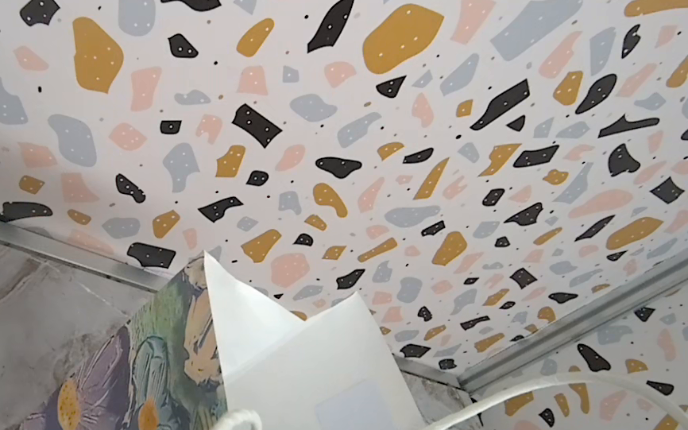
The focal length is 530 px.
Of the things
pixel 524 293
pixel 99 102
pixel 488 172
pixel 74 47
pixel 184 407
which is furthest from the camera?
pixel 524 293

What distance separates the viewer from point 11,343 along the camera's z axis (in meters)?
0.381

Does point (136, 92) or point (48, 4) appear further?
point (136, 92)

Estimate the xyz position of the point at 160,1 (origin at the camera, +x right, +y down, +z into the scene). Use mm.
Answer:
(-137, -149, 381)

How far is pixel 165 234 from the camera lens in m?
0.558

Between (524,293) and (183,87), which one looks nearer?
(183,87)

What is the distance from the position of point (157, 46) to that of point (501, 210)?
47.0 cm

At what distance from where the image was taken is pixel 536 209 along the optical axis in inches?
29.20

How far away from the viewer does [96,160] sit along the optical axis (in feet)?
1.498

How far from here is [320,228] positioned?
635 millimetres

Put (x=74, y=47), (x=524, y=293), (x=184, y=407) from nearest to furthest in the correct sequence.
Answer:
(x=184, y=407) → (x=74, y=47) → (x=524, y=293)

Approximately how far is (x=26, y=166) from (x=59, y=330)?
0.145 m

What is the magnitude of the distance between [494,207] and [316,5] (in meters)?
0.370

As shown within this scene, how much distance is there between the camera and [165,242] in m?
0.566

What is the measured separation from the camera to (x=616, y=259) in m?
0.896

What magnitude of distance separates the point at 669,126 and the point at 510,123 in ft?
0.653

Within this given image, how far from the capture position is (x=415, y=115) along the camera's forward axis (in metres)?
0.561

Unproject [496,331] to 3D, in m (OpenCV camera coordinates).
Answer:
(0.229, 0.177, 0.954)

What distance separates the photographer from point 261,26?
429 millimetres

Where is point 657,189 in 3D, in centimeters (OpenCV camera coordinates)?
(36.5, -2.7, 79.3)

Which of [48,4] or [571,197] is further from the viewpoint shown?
[571,197]

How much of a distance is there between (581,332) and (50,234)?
0.833 meters

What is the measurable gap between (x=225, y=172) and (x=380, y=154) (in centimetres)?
16.3
